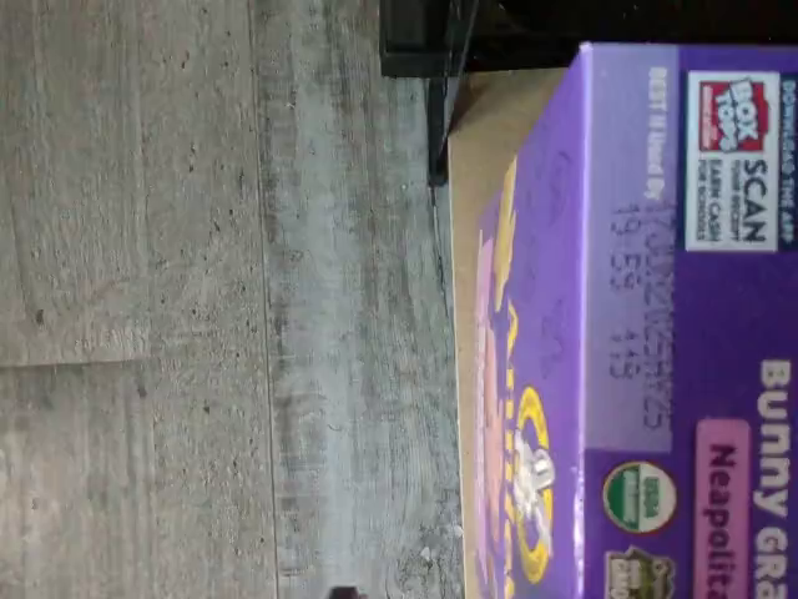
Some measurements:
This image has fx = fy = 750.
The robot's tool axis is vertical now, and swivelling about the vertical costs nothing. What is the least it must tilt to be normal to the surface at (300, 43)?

Around 0 deg

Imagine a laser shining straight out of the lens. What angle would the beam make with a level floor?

Around 87 deg

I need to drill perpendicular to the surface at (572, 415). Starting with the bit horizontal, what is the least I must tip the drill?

Around 3 deg

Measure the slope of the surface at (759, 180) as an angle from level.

Around 3 deg

